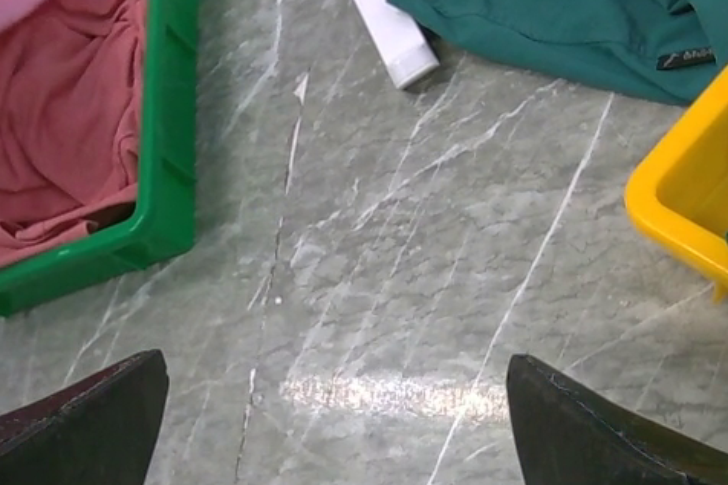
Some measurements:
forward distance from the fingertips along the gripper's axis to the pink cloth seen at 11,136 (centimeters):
30.4
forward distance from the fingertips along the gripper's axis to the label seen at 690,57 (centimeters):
20.6
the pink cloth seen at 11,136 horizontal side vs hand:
left
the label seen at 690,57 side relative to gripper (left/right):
right
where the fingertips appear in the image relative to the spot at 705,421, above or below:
above
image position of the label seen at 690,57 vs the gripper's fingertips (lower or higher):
higher
